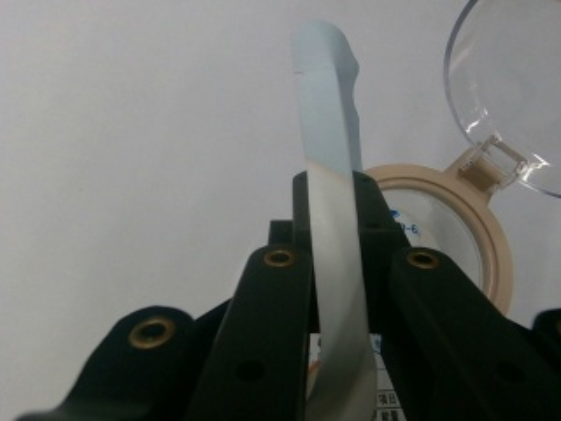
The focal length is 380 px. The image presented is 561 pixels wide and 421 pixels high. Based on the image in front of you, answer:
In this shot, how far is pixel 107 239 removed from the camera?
0.804 ft

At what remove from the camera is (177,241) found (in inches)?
9.55

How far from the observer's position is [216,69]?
0.894 feet

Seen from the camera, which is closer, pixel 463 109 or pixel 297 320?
pixel 297 320

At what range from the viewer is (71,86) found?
274mm

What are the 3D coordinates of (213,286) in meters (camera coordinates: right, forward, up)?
(-0.040, 0.234, -0.046)

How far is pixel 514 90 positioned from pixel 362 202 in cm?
23.2

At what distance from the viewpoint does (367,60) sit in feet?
0.885

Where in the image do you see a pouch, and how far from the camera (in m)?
(332, 176), 0.092 m

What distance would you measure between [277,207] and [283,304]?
0.180 meters

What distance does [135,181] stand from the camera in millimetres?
254

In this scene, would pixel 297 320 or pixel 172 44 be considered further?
pixel 172 44

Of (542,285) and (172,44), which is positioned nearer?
(542,285)

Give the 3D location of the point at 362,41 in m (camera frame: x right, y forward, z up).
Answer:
(0.060, 0.274, 0.124)

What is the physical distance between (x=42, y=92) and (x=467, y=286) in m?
0.302

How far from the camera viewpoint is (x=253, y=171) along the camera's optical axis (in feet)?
0.826

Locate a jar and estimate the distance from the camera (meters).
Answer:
[467, 237], 0.149 meters

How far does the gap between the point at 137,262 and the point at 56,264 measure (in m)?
0.050

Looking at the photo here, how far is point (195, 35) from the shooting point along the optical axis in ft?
0.919
